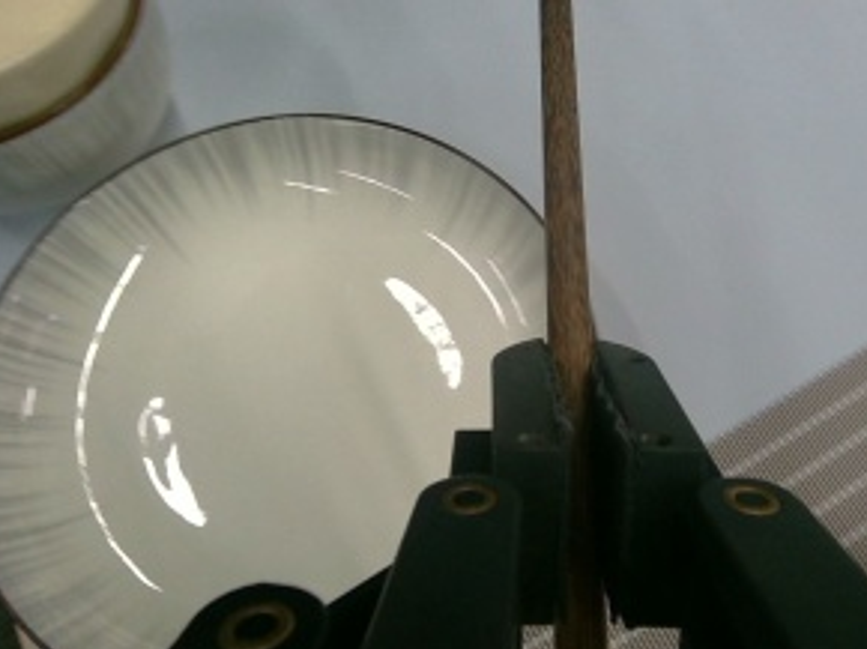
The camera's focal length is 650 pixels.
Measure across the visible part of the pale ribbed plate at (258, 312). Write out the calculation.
Physical size ≈ 17.6 cm
Opposite edges: (41, 641), (405, 133)
Size in pixels = sqrt((405 - 41)^2 + (641 - 133)^2) = 625 px
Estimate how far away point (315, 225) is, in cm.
22.9
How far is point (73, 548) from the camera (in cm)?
18.2
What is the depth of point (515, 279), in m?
0.216
